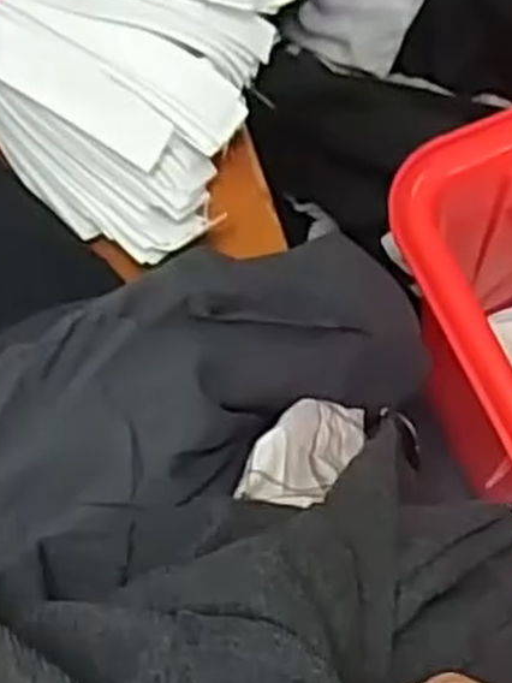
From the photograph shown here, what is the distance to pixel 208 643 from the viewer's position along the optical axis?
0.285 metres

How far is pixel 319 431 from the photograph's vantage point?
0.469m

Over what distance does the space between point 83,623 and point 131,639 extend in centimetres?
1.9

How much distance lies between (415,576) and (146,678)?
148 mm

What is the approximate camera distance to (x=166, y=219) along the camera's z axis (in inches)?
24.52

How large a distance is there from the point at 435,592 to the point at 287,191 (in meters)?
0.627

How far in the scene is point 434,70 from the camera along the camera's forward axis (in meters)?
0.896

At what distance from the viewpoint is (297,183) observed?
96.7 cm

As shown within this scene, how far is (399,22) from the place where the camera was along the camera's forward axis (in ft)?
2.950

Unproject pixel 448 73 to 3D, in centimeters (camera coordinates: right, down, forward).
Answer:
(17.6, -23.9, 88.9)

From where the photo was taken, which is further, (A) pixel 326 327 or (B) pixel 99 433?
(A) pixel 326 327

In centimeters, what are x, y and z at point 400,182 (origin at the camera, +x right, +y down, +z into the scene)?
(10.8, -11.6, 71.9)

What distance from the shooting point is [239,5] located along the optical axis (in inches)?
24.90

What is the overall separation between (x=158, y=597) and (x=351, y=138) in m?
0.698

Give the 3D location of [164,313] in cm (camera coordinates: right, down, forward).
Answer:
(-4.3, -1.2, 45.9)

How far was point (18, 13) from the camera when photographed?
62.7 centimetres

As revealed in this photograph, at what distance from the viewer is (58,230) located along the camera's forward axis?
615 mm

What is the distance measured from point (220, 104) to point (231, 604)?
0.395 metres

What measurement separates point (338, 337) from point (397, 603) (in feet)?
0.652
